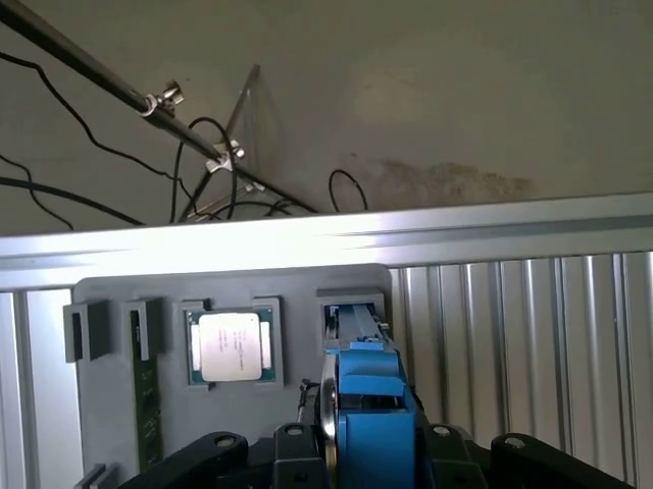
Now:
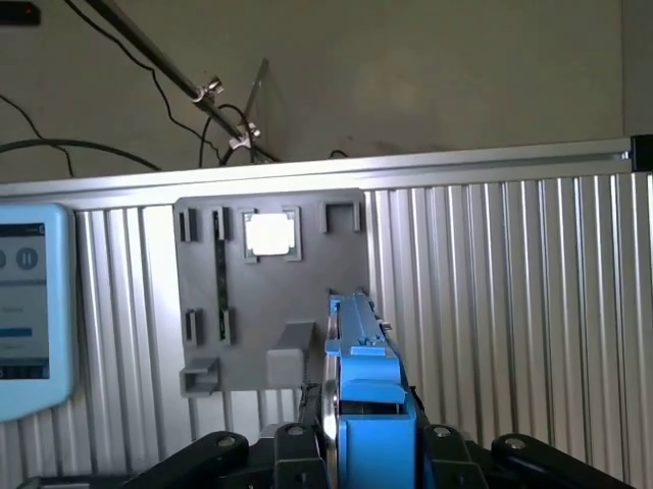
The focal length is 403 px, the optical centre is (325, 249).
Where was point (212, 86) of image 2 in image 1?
[169, 94]
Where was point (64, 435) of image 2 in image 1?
out of view
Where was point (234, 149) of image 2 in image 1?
[212, 172]
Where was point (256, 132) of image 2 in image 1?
[239, 152]
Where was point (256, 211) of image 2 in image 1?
[208, 306]
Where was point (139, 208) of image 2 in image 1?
[17, 292]
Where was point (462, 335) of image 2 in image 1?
out of view
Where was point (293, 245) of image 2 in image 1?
[269, 364]
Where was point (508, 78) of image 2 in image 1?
[536, 89]
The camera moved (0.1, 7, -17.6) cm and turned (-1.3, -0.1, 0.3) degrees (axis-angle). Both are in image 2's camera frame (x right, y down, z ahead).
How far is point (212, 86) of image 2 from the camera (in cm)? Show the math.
In image 1: (169, 94)
Lens distortion: small
With the camera's turn undone = (169, 94) rotated by (1.3, 0.1, -0.3) degrees = (168, 84)
Disparity in x = 168 - 212 = -44 px
Pixels from centre = 168 - 325 = -157 px
Depth = (focal length · move right - pixels from centre · move ahead) / disparity = (403 · 0.1 - (-157) · (-17.6)) / (-44) = (40.3 - 2763.2) / (-44) = -2722.9 / (-44) = 61.9 cm
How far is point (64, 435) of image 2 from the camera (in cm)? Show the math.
In image 1: out of view, so can't triangulate
Depth ≈ 45.3 cm
